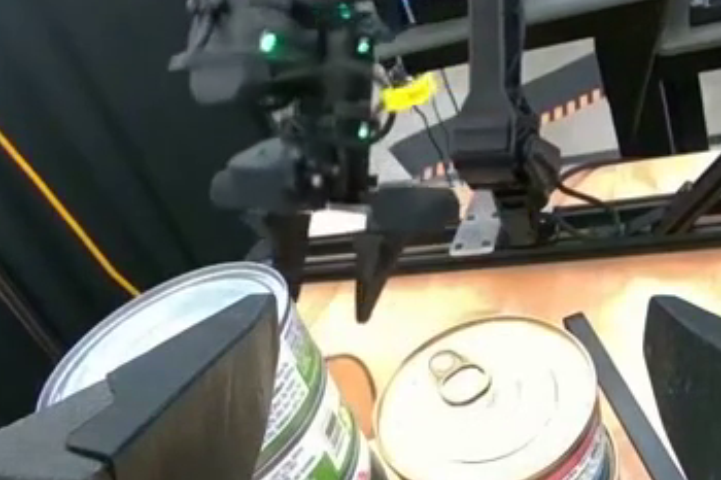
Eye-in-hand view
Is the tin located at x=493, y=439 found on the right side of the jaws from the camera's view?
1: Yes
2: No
1
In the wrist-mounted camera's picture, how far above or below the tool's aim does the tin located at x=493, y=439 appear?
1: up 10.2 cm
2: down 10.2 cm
2
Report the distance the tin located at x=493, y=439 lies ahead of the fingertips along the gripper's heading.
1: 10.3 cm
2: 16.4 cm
1
